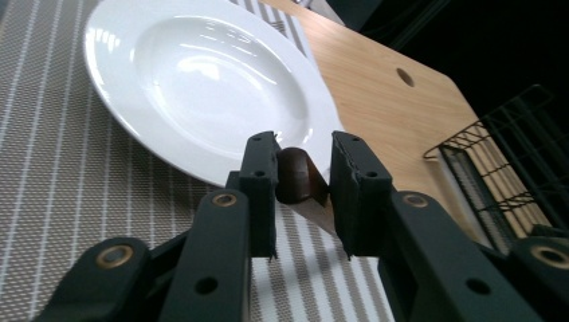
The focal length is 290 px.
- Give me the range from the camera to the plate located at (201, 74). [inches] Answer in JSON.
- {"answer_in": 10.1}
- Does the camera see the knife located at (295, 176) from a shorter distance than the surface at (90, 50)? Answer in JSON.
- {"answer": true}
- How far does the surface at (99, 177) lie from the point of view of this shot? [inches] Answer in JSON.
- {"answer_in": 6.9}
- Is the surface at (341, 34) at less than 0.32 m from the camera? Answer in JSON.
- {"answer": false}
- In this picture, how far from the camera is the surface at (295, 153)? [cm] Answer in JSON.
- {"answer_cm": 10.3}
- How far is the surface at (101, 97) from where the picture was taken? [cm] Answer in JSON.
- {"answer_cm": 16.5}
